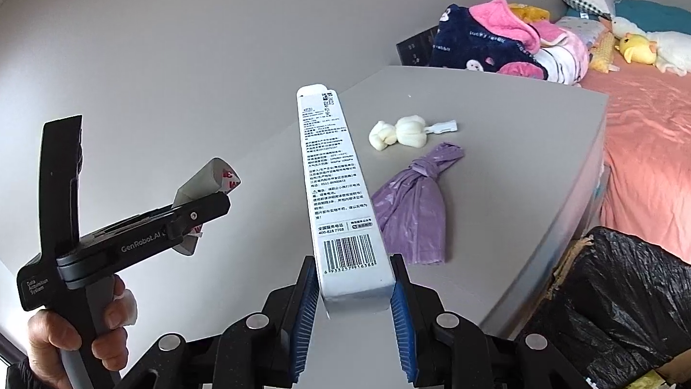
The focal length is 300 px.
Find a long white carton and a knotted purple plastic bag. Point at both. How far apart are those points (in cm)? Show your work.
Long white carton: at (357, 279), depth ~ 10.3 cm
Knotted purple plastic bag: at (408, 205), depth ~ 26.6 cm
Gap in the image plane ~ 5.1 cm
Depth gap = 26.6 - 10.3 = 16.3 cm
Straight-line distance = sqrt(gap in the image plane**2 + depth gap**2) = sqrt(5.1**2 + 16.3**2) = 17.1 cm
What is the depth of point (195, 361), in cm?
6.2
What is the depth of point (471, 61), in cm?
58.1
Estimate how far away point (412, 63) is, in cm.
68.9
